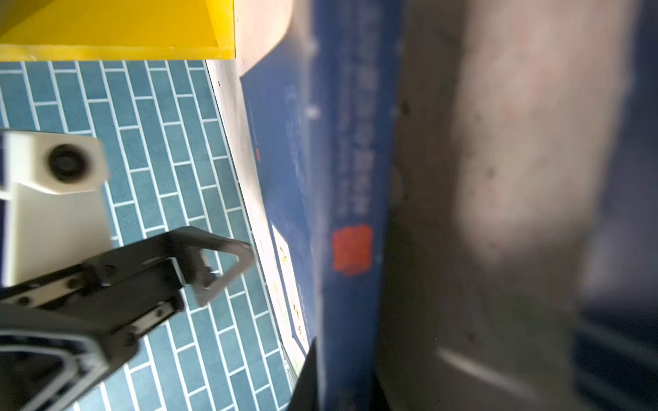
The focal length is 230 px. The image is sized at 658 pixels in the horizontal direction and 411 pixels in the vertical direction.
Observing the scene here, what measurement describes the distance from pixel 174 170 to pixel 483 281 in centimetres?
64.7

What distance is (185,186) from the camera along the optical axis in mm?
542

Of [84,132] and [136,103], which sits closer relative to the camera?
[84,132]

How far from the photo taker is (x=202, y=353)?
514mm

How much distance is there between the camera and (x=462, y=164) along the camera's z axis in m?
0.037

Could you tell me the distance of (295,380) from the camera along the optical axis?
17.80 inches

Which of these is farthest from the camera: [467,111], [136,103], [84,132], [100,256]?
[136,103]

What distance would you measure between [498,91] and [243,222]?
0.604 metres

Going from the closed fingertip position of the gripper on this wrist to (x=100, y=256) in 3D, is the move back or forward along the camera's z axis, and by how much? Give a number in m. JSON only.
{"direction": "forward", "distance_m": 0.048}

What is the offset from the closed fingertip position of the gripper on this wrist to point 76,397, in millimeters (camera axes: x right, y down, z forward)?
(-128, 34, 21)

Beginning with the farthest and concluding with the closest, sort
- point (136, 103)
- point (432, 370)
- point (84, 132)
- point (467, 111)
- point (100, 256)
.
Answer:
point (136, 103), point (84, 132), point (100, 256), point (432, 370), point (467, 111)

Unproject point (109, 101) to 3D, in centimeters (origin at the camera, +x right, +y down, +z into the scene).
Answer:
(-49.2, -23.4, 50.8)

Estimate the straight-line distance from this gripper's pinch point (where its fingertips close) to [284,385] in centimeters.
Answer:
59.9

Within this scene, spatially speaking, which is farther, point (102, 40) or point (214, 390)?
point (214, 390)

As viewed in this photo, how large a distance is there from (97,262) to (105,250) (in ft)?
0.067

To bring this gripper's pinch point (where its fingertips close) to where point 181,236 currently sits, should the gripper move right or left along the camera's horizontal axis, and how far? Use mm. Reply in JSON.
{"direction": "left", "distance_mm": 112}

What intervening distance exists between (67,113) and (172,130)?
179mm

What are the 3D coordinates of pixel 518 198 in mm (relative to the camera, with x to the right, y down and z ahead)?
(24, -2, 31)

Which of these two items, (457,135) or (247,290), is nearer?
(457,135)

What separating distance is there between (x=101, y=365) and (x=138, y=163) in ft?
1.746

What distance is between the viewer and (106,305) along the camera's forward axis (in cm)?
14.0

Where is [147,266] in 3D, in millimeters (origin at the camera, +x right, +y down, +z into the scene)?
(-135, 34, 167)

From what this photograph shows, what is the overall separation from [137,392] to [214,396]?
144 millimetres

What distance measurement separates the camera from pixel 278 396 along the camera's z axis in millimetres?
563

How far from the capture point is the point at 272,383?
560 mm

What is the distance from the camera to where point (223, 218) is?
564 millimetres

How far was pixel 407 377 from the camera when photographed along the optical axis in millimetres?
67
